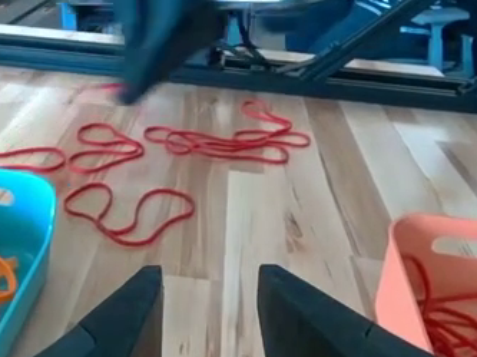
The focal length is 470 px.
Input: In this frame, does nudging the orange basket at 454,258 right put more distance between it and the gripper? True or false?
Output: True.
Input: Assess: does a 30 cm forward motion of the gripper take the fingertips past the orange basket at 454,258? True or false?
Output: True.
